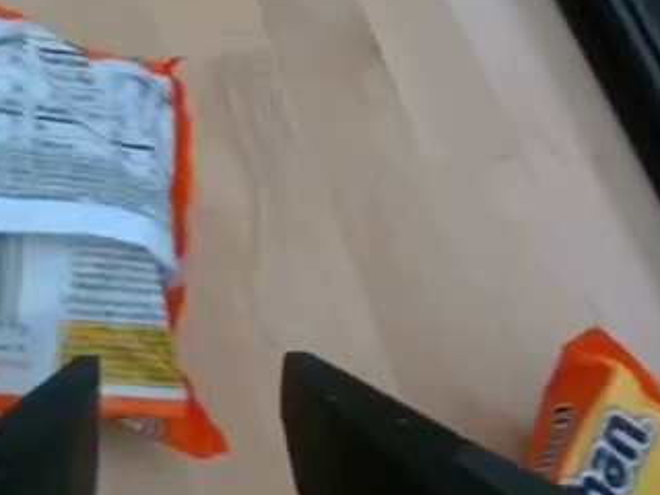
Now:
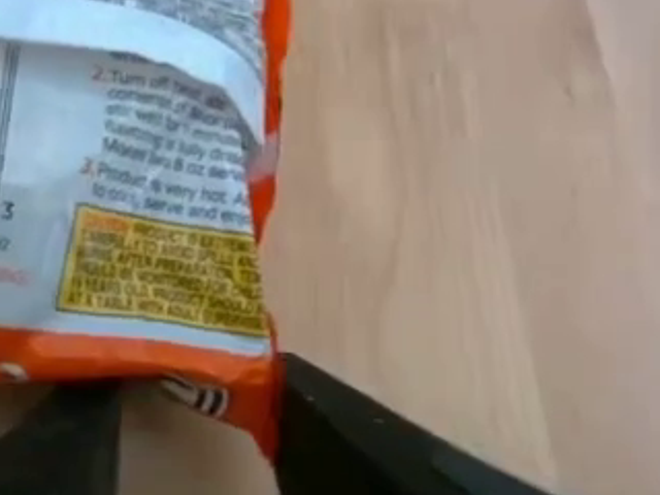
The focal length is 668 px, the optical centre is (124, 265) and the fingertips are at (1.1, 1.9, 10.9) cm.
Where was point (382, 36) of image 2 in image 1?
[223, 87]
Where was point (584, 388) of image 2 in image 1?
[402, 307]
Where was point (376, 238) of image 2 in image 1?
[241, 229]
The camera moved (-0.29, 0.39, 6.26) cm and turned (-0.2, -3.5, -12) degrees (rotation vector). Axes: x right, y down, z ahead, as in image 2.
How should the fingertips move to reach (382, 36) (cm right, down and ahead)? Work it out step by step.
Match in image 1: (223, 87)
Lens distortion: small
Corrected for the turn = (223, 87) rotated by (0.2, 3.5, 12) degrees = (301, 111)
Disparity in x = 301 - 382 = -81 px
Pixels from centre = 301 - 124 = 177 px
Depth = (focal length · move right - pixels from centre · move ahead) / disparity = (668 · (-0.29) - 177 · 6.26) / (-81) = (-193.72 - 1108.02) / (-81) = -1301.74 / (-81) = 16.1 cm
Right of the camera = (x - centre x) · depth / focal length = (382 - 124) · 16.1 / 668 = 6.2 cm
Down from the camera = (y - centre y) · depth / focal length = (36 - 265) · 16.1 / 668 = -5.5 cm
Offset = (right, down, depth) - fingertips = (6.2, -5.5, 16.1) - (1.1, 1.9, 10.9) = (5.1, -7.4, 5.2) cm
Between the fingers? no
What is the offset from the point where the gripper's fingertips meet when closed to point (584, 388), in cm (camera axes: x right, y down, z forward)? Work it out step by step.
Match in image 1: (402, 307)
Lens distortion: small
Corrected for the turn = (402, 307) rotated by (0.2, 3.5, 12) degrees = (436, 369)
Disparity in x = 436 - 584 = -148 px
Pixels from centre = 436 - 124 = 312 px
Depth = (focal length · move right - pixels from centre · move ahead) / disparity = (668 · (-0.29) - 312 · 6.26) / (-148) = (-193.72 - 1953.12) / (-148) = -2146.84 / (-148) = 14.5 cm
Right of the camera = (x - centre x) · depth / focal length = (584 - 124) · 14.5 / 668 = 10.0 cm
Down from the camera = (y - centre y) · depth / focal length = (388 - 265) · 14.5 / 668 = 2.7 cm
Offset = (right, down, depth) - fingertips = (10.0, 2.7, 14.5) - (1.1, 1.9, 10.9) = (8.9, 0.8, 3.6) cm
Between the fingers? no
